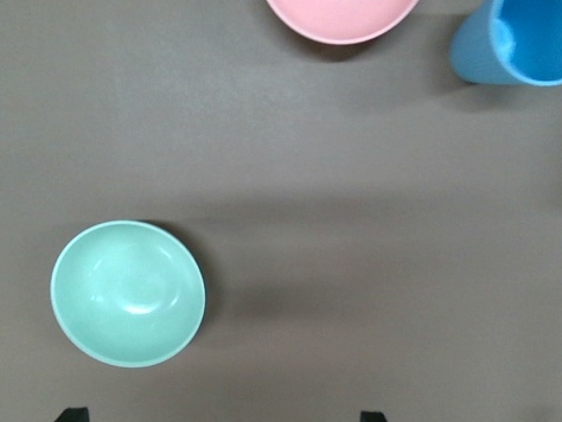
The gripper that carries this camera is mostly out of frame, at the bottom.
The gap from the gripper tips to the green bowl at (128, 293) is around 31.1cm.
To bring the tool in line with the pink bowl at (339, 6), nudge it right.
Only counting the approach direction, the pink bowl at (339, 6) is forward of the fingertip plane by 24.5cm.
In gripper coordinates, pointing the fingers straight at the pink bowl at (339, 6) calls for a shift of 8.0cm right and 24.0cm up.
